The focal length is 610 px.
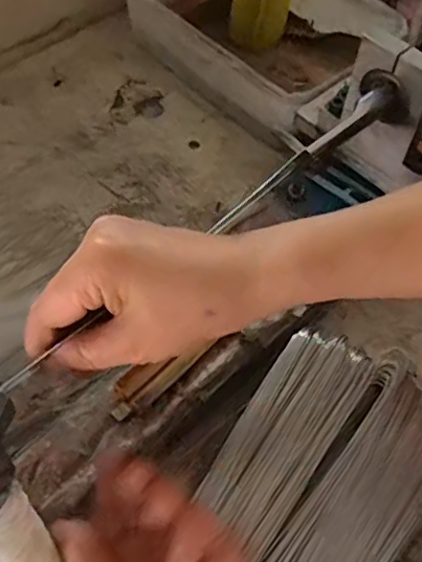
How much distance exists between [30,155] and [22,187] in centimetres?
4.4

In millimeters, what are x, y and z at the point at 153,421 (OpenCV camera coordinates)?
(-37, 91, 402)

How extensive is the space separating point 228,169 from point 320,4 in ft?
0.69

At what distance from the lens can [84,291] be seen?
0.28 metres

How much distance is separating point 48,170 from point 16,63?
0.15 metres

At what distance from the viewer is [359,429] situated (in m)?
0.40

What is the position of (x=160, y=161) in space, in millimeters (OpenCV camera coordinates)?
(-47, -112, 565)

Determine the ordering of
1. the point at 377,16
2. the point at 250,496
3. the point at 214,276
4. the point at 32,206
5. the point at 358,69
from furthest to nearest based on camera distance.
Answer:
the point at 377,16, the point at 32,206, the point at 358,69, the point at 250,496, the point at 214,276

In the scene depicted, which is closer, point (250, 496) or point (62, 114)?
point (250, 496)

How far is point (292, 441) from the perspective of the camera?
398mm

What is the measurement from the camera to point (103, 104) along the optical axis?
60.4cm

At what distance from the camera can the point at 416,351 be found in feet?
1.56

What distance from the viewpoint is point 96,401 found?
404mm

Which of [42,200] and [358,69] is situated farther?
[42,200]

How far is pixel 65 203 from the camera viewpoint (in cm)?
53.8

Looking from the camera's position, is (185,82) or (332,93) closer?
(332,93)

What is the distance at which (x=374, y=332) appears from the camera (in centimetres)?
48.5

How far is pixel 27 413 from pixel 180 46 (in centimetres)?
36.7

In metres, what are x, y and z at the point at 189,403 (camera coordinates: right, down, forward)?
(-0.015, 0.081, 0.411)

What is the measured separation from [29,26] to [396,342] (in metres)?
0.49

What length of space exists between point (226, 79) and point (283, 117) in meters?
0.07

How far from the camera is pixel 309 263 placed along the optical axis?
28.5 cm

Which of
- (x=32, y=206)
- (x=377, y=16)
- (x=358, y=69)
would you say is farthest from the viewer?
(x=377, y=16)
